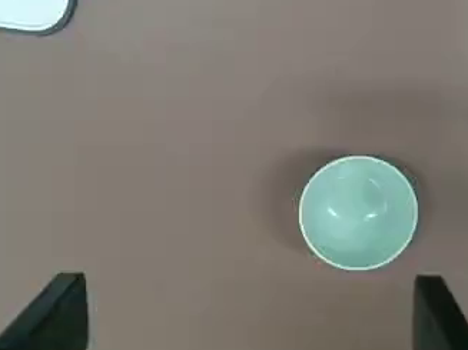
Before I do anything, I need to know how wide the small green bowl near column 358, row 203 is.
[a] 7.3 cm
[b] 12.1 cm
b
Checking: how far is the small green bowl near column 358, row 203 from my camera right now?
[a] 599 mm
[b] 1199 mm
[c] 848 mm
a
